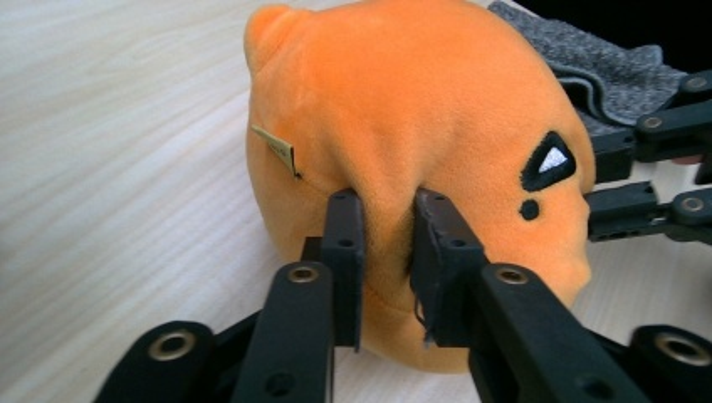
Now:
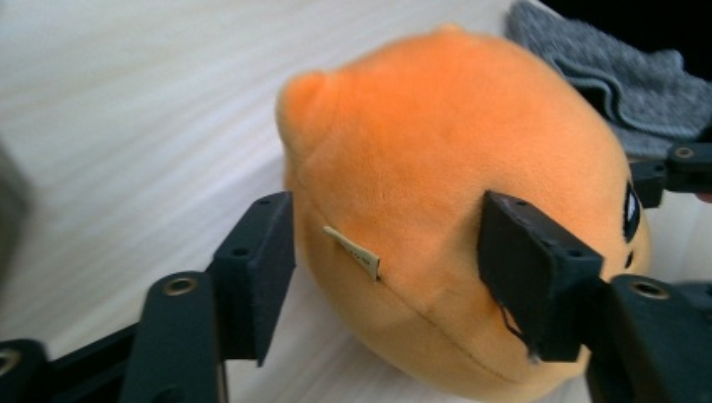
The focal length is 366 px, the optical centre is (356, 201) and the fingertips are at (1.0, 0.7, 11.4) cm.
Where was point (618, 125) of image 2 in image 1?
[604, 122]
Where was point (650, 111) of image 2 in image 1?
[635, 107]
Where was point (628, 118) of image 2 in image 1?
[613, 115]
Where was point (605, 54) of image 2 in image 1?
[585, 52]
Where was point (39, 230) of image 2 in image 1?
out of view
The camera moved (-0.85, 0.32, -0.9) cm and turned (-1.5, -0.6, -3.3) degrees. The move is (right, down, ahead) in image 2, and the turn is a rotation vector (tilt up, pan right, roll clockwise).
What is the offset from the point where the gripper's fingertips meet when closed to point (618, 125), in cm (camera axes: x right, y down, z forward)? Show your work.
Match in image 1: (604, 122)
Lens distortion: small
Without the rotation = (604, 122) rotated by (1.5, 0.6, 3.3) degrees = (616, 126)
Parallax in x = 616 − 618 = -2 px, too small to triangulate
Depth by eye ≈ 26.9 cm
Right of the camera ≈ 19.5 cm
Down from the camera ≈ -5.7 cm
From the fingertips = (right, down, depth) − fingertips = (19.5, -5.7, 26.9) − (1.0, 0.7, 11.4) = (18.5, -6.4, 15.5) cm
Is that point where the fingertips would close? no
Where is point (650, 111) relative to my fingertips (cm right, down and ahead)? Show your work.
Match in image 1: (635, 107)
Lens distortion: small
Without the rotation = (635, 107) rotated by (1.5, 0.6, 3.3) degrees = (648, 113)
Parallax in x = 648 − 650 = -2 px, too small to triangulate
Depth by eye ≈ 26.5 cm
Right of the camera ≈ 21.6 cm
Down from the camera ≈ -6.6 cm
From the fingertips = (right, down, depth) − fingertips = (21.6, -6.6, 26.5) − (1.0, 0.7, 11.4) = (20.6, -7.3, 15.1) cm
Is that point where the fingertips would close? no
